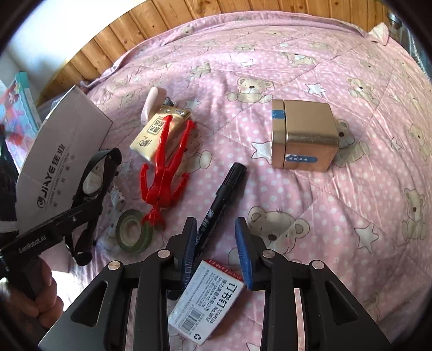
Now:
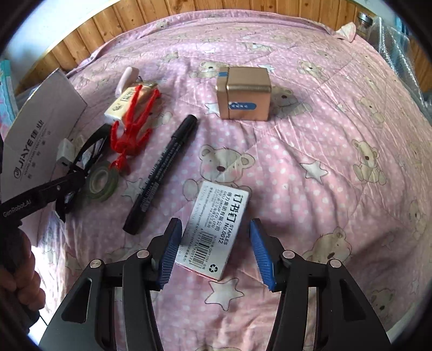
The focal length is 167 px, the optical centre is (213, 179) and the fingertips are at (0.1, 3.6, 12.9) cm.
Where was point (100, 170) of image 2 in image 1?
[131, 219]
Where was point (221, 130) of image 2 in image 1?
[273, 183]
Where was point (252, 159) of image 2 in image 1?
[307, 227]
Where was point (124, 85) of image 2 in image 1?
[151, 109]
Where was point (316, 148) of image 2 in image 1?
[372, 207]
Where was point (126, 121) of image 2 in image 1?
[157, 165]
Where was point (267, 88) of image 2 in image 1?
[335, 140]
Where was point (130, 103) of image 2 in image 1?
[159, 140]
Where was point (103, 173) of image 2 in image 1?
[135, 223]
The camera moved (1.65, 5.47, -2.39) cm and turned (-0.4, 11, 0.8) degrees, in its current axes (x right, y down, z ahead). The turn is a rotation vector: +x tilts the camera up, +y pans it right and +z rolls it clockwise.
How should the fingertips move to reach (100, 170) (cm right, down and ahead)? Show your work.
In image 1: (131, 219)
Lens distortion: too large to triangulate
Depth by eye ~ 16.5 cm
Right of the camera ~ -13.4 cm
Down from the camera ~ -1.0 cm
From the fingertips = (right, down, depth) - fingertips = (-13.4, -1.0, 16.5) - (0.1, 3.6, 12.9) = (-13.5, -4.6, 3.6) cm
Would the fingertips close on that exact spot? no
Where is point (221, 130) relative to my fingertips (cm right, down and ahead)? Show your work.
In image 1: (273, 183)
Lens distortion: small
Corrected for the turn = (273, 183) rotated by (0.4, -11, -0.8) degrees = (239, 181)
Disparity in y = 181 - 130 = 51 px
Pixels from centre = 181 - 179 = 2 px
Depth = (focal length * move down - pixels from centre * move ahead) / disparity = (167 * 5.47 - 2 * (-2.39)) / 51 = (913.49 - (-4.78)) / 51 = 918.27 / 51 = 18.0 cm
Right of the camera ~ 0.9 cm
Down from the camera ~ -5.5 cm
From the fingertips = (right, down, depth) - fingertips = (0.9, -5.5, 18.0) - (0.1, 3.6, 12.9) = (0.8, -9.1, 5.1) cm
Would the fingertips close on that exact spot? no
